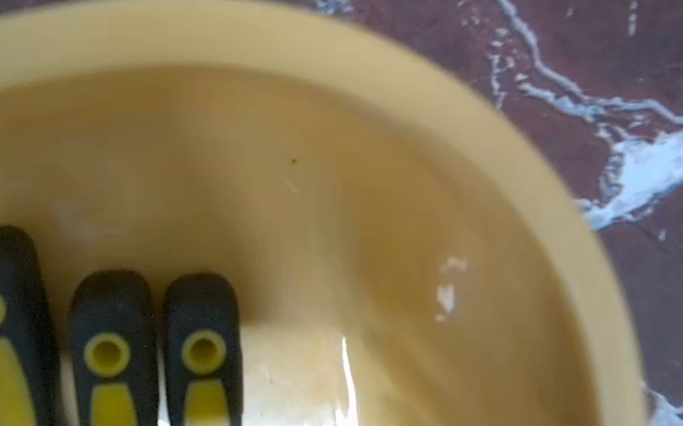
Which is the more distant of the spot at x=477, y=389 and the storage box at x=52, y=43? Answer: spot at x=477, y=389
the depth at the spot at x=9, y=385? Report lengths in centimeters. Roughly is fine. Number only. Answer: 9
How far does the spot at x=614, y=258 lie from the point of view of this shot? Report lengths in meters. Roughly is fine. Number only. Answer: 0.15
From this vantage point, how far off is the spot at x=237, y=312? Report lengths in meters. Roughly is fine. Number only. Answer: 0.11
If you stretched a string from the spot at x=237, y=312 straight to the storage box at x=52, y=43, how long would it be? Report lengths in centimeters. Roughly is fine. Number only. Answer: 7
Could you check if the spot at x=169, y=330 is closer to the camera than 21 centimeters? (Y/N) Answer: Y
